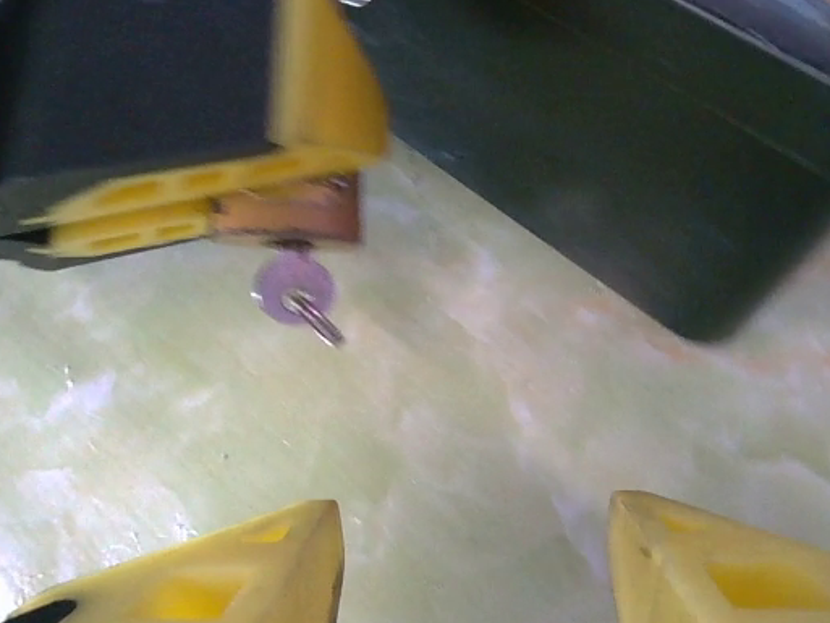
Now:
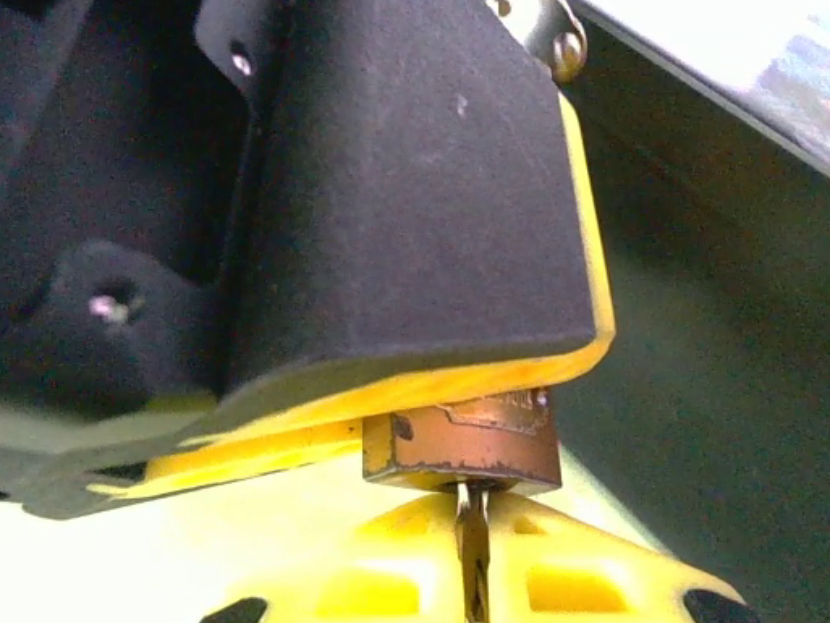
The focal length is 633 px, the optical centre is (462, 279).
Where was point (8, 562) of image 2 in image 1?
[67, 327]
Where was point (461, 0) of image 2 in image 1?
moved
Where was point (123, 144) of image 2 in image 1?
out of view
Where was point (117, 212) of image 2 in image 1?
out of view
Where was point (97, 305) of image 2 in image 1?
out of view
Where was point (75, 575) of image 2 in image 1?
[106, 331]
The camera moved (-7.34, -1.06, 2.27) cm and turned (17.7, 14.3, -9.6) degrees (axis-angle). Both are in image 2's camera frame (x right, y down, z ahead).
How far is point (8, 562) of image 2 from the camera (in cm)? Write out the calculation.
In image 1: (67, 327)
Lens distortion: small
Corrected for the turn = (67, 327) rotated by (-17.7, -14.3, 9.6) degrees = (-262, 466)
Shift in x = -262 - 8 = -270 px
Pixels from centre = -262 - 462 = -724 px
Depth = (focal length * move right - pixels from centre * move ahead) / shift = (633 * (-7.34) - (-724) * 2.27) / (-270) = (-4646.22 - (-1643.48)) / (-270) = -3002.74 / (-270) = 11.1 cm
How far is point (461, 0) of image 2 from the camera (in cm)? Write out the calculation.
In image 1: it moved, so can't triangulate
Depth: about 6.6 cm
